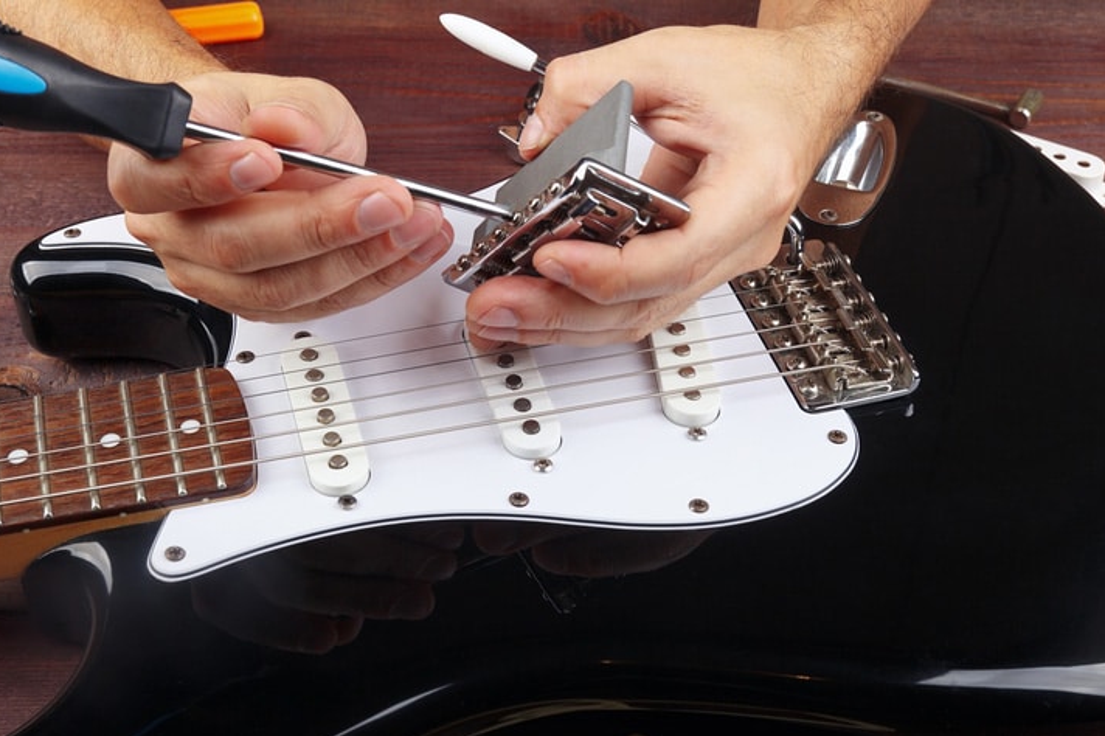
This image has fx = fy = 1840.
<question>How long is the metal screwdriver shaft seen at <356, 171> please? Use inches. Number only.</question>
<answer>3.7</answer>
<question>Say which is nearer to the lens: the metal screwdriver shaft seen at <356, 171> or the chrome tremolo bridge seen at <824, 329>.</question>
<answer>metal screwdriver shaft</answer>
